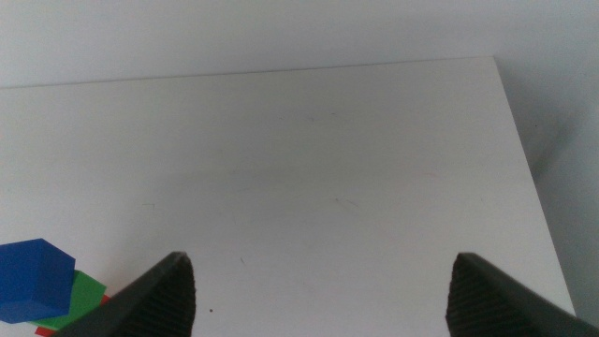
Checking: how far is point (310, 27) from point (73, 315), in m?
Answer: 0.43 meters.
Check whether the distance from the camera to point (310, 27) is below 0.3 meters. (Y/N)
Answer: N.
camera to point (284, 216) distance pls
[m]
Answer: 0.51 meters.
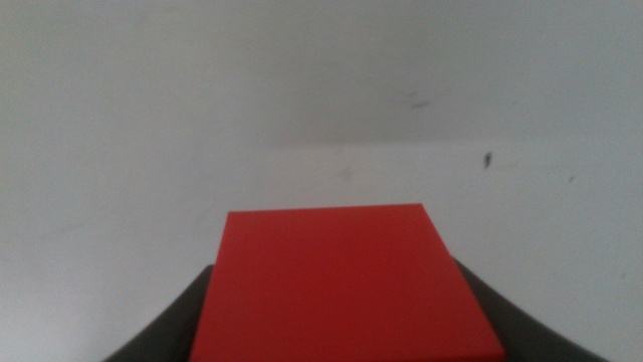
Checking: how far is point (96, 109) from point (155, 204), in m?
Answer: 0.04 meters.
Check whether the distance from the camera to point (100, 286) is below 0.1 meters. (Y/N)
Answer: N.
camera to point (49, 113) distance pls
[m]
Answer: 0.16 meters.
